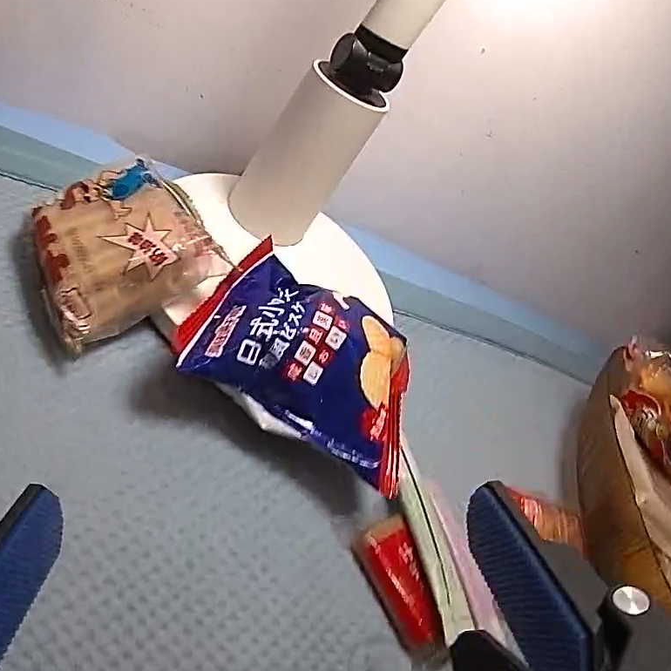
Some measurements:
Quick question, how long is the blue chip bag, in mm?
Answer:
At full length, the blue chip bag measures close to 94 mm.
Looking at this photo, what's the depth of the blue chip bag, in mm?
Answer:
Along the camera's viewing axis, the blue chip bag is 215 mm out.
